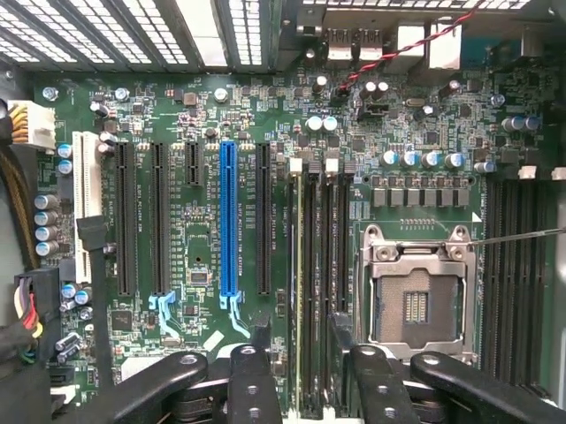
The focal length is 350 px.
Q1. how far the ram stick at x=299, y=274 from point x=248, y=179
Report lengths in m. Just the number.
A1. 0.065

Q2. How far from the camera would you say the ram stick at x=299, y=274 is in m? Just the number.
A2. 0.210

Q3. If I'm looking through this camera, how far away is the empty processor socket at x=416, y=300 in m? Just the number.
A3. 0.217

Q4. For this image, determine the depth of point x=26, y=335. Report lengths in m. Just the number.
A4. 0.159

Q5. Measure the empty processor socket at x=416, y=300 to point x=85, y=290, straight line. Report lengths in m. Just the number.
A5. 0.201

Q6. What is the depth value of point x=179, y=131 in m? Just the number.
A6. 0.208

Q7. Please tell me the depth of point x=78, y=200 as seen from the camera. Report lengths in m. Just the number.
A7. 0.194

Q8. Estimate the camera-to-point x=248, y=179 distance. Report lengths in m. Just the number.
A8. 0.211

